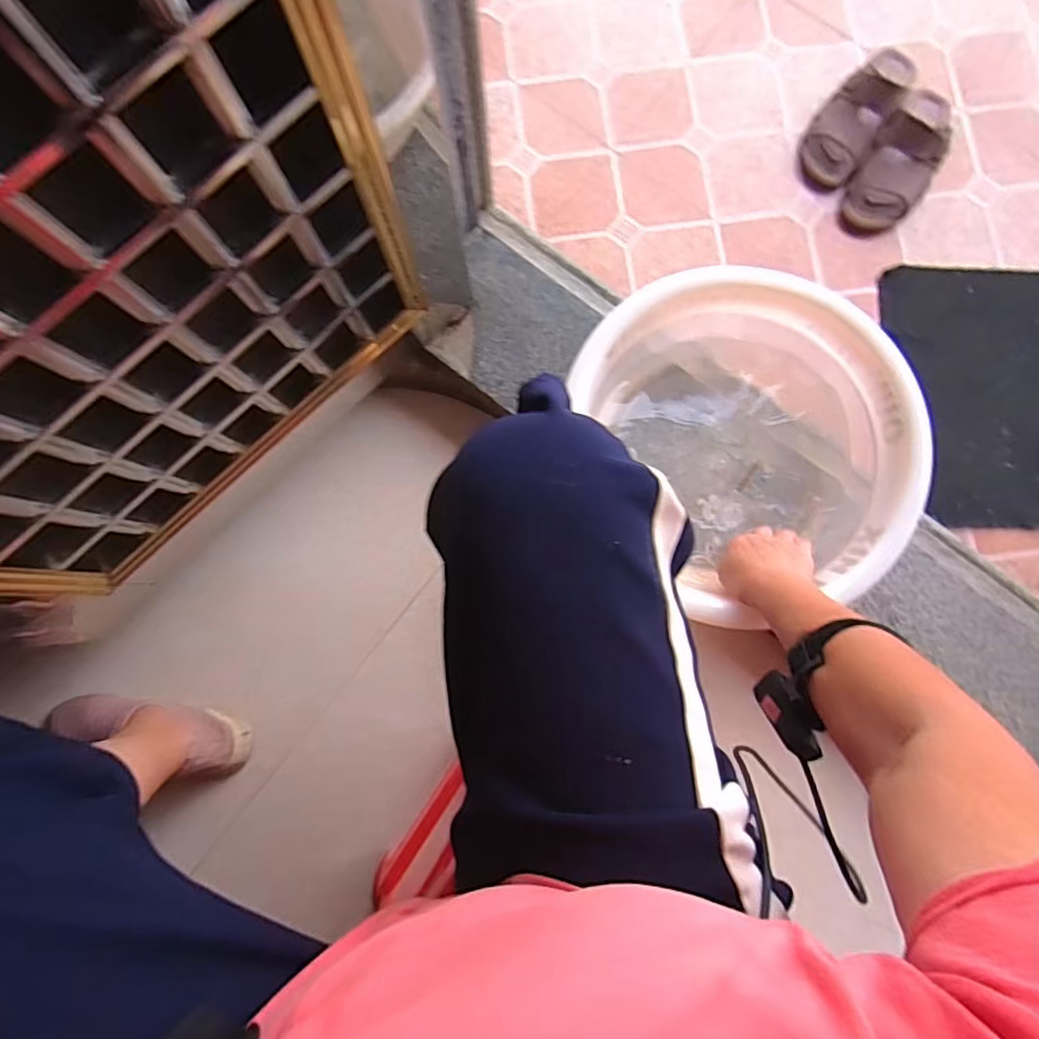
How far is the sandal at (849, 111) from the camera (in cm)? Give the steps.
Endpoints: (897, 50), (808, 182)
Real size ~ 23.8 cm
Apparent size = sqrt((897 - 808)**2 + (182 - 50)**2) = 159 px
Focal length ~ 600 px
Depth = focal length * real size / apparent size = 600 * 23.8 / 159 = 89.8 cm
